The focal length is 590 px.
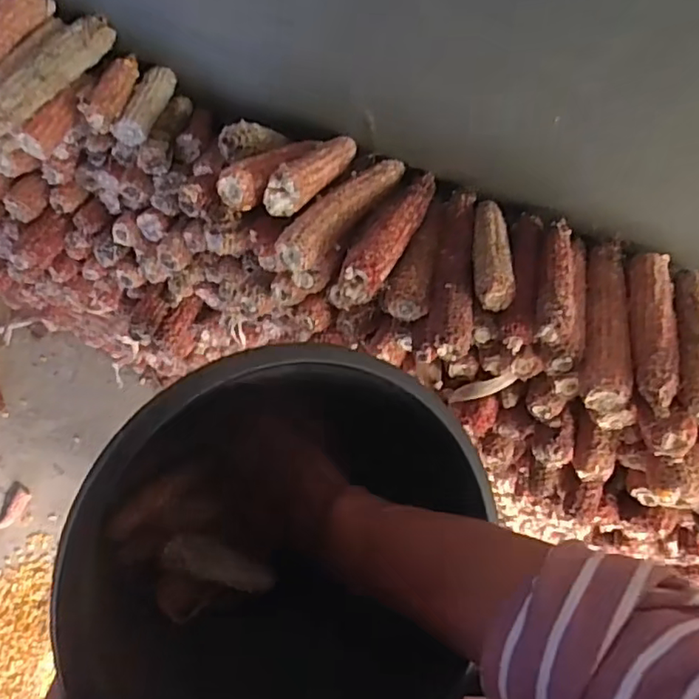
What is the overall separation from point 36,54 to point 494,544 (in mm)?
525

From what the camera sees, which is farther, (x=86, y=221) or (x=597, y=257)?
(x=86, y=221)

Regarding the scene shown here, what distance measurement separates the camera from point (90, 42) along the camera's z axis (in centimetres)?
52.0

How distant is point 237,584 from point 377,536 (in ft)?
0.545

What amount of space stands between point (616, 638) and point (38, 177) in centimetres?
62.3

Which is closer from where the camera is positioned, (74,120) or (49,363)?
(74,120)

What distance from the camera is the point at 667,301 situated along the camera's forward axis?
41.6 centimetres

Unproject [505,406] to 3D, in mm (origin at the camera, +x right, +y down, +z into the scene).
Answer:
(123, 44, 464)

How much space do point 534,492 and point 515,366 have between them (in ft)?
0.491

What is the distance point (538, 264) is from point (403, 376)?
18.1 centimetres

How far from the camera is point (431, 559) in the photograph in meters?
0.319

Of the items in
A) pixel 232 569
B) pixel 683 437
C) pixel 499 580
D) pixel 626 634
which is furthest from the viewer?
pixel 232 569

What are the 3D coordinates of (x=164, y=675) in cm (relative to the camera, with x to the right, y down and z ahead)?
(-14.1, 24.9, 45.1)

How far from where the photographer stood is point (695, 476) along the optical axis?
0.417 metres

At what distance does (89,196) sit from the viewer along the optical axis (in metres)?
0.609

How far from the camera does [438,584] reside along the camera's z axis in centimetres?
31.4

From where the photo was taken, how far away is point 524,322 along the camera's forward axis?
40.1cm

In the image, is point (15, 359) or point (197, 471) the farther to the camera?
point (15, 359)

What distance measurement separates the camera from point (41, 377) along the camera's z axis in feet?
4.004

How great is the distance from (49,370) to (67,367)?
0.115ft

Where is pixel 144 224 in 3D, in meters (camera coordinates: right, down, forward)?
(-0.204, -0.124, 0.588)

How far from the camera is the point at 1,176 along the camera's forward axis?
590mm

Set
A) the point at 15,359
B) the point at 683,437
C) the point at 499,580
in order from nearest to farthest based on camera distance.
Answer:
the point at 499,580 → the point at 683,437 → the point at 15,359
